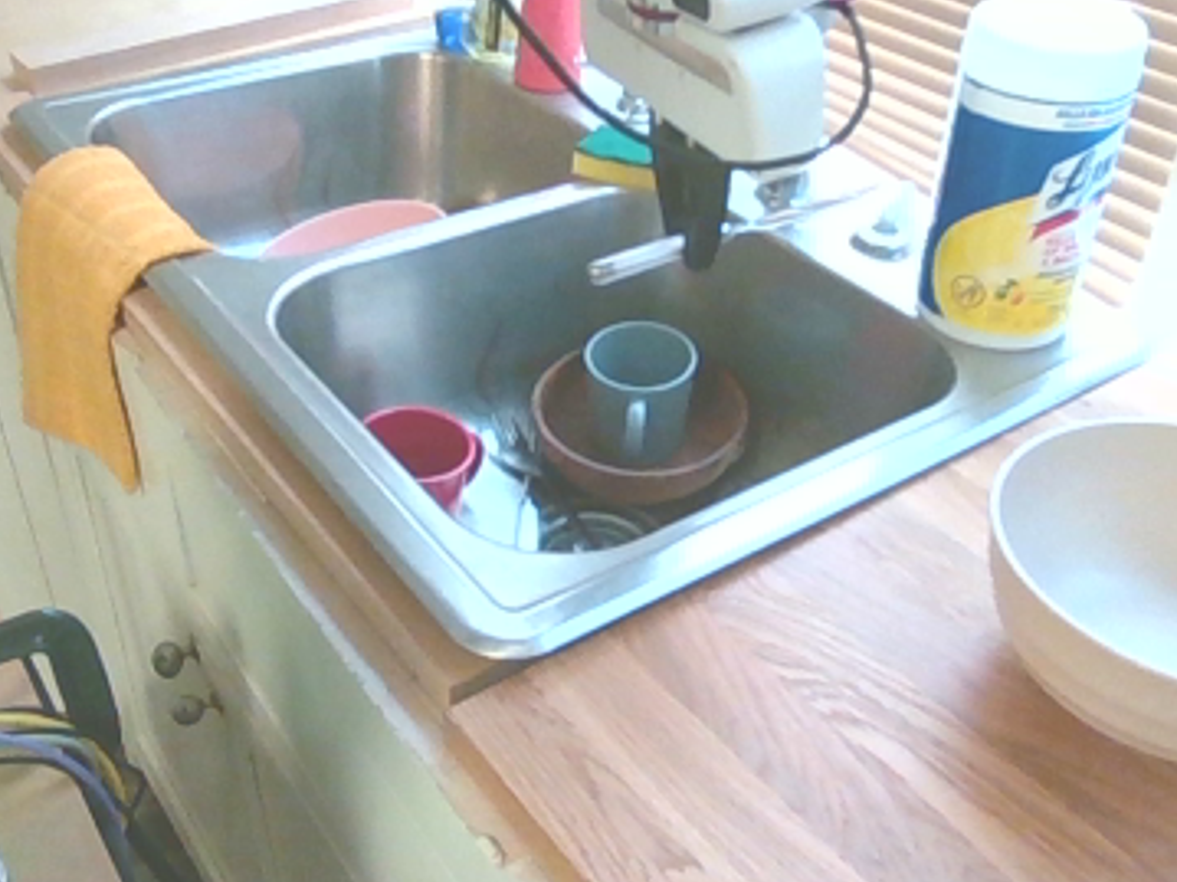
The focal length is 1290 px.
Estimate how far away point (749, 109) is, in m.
0.621
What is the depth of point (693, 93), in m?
0.674
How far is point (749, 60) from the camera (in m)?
0.607
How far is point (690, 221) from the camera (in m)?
0.748
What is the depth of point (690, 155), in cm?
71.8
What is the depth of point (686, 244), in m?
0.762
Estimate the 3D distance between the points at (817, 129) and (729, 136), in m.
0.045
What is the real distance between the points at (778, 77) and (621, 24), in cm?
14.0
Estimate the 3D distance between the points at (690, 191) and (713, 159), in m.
0.026
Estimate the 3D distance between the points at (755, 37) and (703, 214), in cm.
14.6
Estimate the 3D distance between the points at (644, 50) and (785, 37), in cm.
11.3
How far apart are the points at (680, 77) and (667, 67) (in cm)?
1.4
